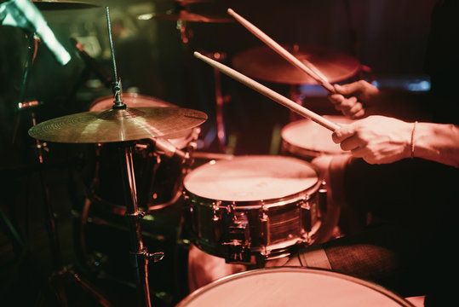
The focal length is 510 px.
A straight line from the metal rod at (114, 66) to the drum hoop at (255, 203) would be 0.433 metres long.
The camera sees the metal rod at (114, 66) at a depth of 1.030 metres.
The image puts the drumstick at (268, 92) at a depth of 1.055 metres.
From the viewpoint of this photo, the drum hoop at (255, 203) is 1.166 metres away.
